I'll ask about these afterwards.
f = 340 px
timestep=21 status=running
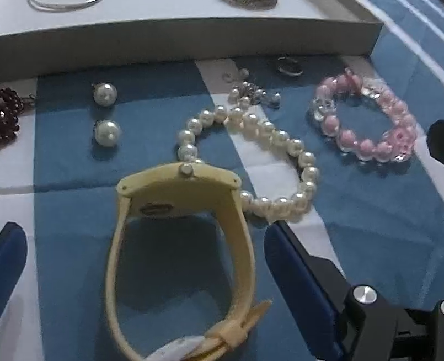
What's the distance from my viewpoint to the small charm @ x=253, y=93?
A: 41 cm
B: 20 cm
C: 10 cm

B

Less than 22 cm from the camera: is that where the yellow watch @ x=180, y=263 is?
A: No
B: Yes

B

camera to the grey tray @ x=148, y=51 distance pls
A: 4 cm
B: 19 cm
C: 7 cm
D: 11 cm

B

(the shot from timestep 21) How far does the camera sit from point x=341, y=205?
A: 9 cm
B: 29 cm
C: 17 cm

C

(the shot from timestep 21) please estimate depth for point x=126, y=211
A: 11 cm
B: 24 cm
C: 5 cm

A

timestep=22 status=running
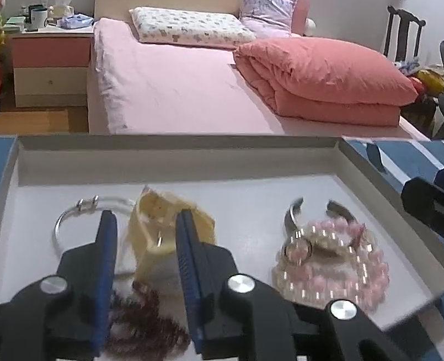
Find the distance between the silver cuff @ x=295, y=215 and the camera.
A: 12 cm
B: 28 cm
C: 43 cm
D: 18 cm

B

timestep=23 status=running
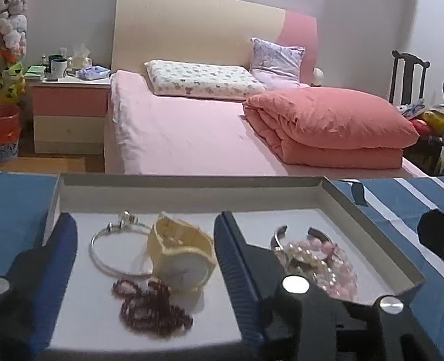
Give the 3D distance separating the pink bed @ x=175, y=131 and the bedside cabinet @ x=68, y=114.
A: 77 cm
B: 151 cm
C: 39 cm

A

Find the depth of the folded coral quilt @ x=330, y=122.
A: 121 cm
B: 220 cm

A

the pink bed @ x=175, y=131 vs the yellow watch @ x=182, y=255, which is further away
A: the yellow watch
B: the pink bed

B

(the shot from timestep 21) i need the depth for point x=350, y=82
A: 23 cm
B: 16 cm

A

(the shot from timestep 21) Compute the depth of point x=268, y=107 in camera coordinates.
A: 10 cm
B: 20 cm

B

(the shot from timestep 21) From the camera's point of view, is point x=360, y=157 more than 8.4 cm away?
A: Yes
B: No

A

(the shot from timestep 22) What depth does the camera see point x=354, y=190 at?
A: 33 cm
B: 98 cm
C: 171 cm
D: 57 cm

A

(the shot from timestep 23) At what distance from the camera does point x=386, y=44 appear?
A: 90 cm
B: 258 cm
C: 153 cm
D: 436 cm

B

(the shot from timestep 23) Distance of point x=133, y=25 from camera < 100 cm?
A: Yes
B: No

B

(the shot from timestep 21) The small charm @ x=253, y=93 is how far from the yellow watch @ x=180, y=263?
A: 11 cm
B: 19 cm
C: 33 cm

A

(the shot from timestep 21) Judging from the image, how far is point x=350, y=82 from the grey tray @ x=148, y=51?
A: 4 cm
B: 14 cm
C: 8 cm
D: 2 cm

B

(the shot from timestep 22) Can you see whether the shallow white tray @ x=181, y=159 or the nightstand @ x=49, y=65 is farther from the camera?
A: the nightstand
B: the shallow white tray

A

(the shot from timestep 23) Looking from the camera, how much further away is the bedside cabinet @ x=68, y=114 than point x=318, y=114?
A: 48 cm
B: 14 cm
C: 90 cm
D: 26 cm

A

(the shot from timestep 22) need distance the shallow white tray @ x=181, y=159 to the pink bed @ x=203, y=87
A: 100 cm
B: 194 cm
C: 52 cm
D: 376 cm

A

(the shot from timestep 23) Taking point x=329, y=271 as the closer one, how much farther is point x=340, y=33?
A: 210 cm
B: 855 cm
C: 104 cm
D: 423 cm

A

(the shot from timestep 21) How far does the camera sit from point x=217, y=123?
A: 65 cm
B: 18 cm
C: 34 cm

B

